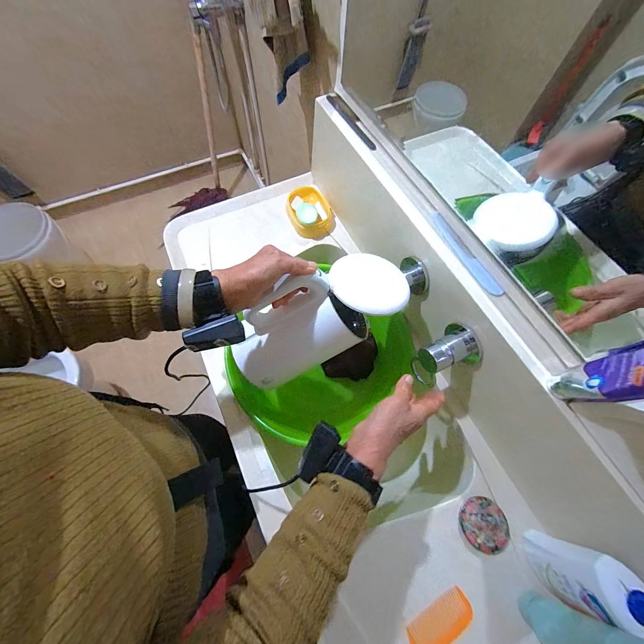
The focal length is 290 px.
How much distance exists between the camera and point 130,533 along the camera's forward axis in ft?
0.710

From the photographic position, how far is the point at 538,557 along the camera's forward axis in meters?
0.429

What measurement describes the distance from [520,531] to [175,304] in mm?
627

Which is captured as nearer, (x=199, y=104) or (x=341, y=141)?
(x=341, y=141)

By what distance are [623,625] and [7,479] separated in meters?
0.593

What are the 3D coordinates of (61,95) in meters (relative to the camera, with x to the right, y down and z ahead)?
(-1.283, -1.115, 1.397)

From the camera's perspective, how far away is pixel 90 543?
191mm

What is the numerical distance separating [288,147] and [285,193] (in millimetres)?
1056

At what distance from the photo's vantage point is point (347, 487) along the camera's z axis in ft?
1.094

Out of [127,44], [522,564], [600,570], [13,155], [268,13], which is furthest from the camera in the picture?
[13,155]

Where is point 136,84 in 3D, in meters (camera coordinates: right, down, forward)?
(-0.946, -1.212, 1.449)

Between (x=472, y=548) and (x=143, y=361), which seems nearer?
(x=472, y=548)

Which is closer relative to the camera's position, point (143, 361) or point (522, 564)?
point (522, 564)

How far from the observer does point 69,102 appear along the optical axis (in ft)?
4.612

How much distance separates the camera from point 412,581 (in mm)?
448

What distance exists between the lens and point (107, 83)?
1.406 meters

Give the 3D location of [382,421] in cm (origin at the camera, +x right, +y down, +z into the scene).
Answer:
(7.7, 12.6, 37.4)

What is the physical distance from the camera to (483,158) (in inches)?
31.84

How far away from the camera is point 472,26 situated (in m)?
1.643

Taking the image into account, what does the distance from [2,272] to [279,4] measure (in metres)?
0.683

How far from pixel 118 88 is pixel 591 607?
231.7 centimetres

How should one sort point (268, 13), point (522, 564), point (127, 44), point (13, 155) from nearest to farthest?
1. point (522, 564)
2. point (268, 13)
3. point (127, 44)
4. point (13, 155)

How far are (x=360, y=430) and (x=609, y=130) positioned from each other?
658 millimetres
